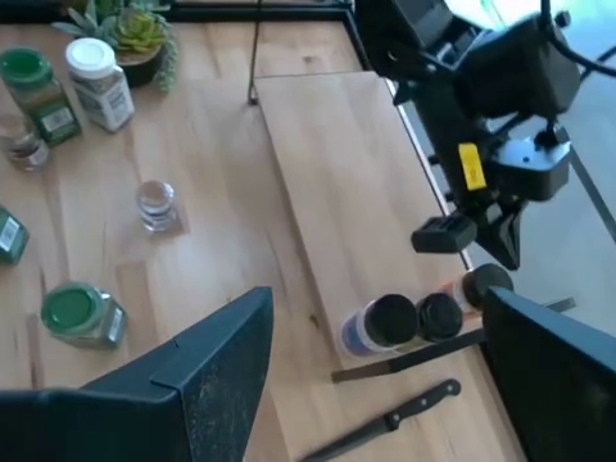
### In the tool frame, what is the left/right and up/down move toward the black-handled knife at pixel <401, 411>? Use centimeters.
right by 5.7, down by 30.3

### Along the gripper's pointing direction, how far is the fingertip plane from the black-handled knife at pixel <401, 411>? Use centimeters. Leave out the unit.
27.7

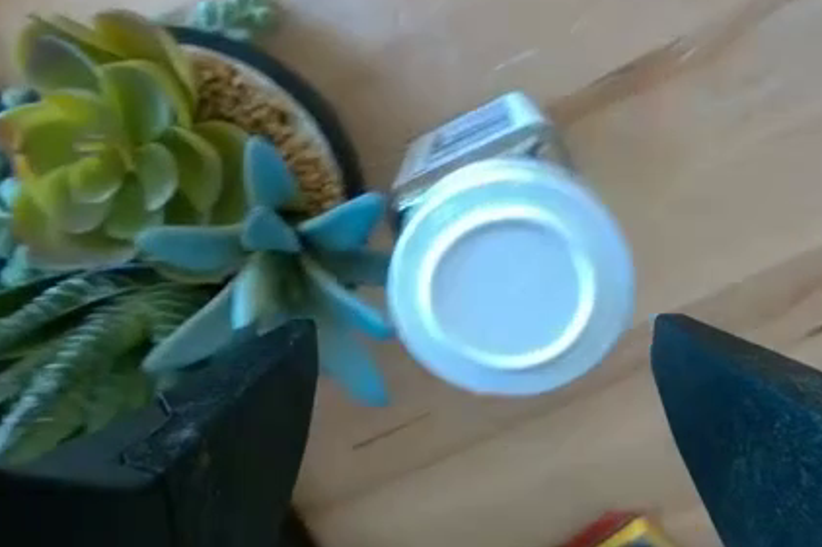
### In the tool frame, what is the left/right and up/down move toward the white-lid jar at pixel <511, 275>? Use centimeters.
right by 0.7, up by 0.9

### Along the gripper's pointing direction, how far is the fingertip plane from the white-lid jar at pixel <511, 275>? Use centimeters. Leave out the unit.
0.9

